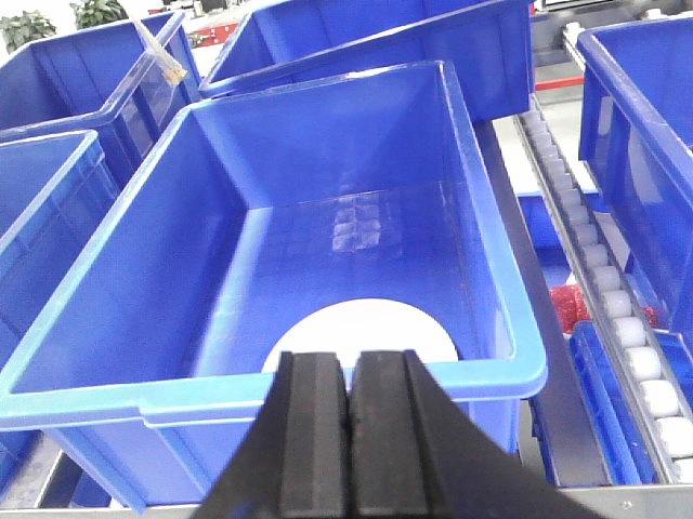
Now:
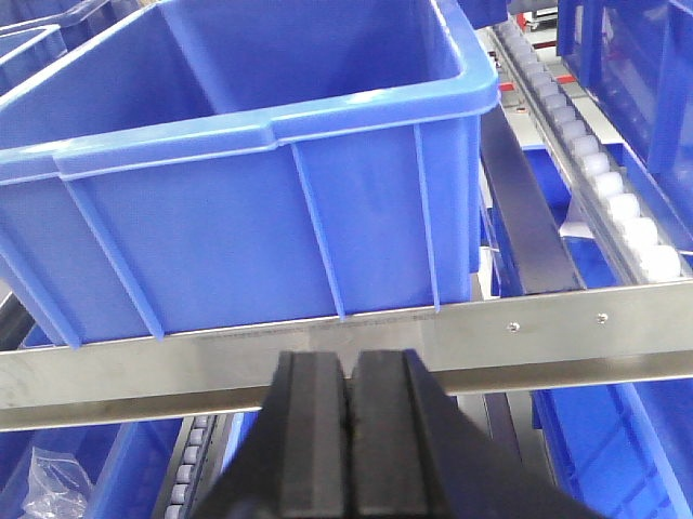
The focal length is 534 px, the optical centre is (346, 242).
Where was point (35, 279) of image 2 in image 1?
[111, 471]
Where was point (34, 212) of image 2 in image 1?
[116, 435]
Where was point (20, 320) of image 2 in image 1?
hidden
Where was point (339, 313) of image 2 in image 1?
hidden
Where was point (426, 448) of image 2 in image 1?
on the gripper
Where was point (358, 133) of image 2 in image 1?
hidden
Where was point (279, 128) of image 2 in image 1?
hidden
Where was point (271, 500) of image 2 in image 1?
on the gripper
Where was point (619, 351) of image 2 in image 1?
out of view
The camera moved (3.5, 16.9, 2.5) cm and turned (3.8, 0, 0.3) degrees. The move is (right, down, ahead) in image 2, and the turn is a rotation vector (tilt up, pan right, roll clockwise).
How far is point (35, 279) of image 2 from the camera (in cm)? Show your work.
In image 1: (111, 471)
Lens distortion: small
Corrected for the turn = (111, 471) rotated by (-3.8, 0, -0.3) degrees = (105, 516)
Disparity in y = 516 − 279 = 237 px
Pixels from centre = 516 − 242 = 274 px
Depth = (focal length × move down − pixels from centre × move ahead) / disparity = (534 × 16.9 − 274 × 2.5) / 237 = (9024.6 − 685) / 237 = 8339.6 / 237 = 35.2 cm
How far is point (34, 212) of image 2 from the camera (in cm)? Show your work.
In image 1: (116, 435)
Lens distortion: small
Corrected for the turn = (116, 435) rotated by (-3.8, 0, -0.3) degrees = (111, 477)
Disparity in y = 477 − 212 = 265 px
Pixels from centre = 477 − 242 = 235 px
Depth = (focal length × move down − pixels from centre × move ahead) / disparity = (534 × 16.9 − 235 × 2.5) / 265 = (9024.6 − 587.5) / 265 = 8437.1 / 265 = 31.8 cm
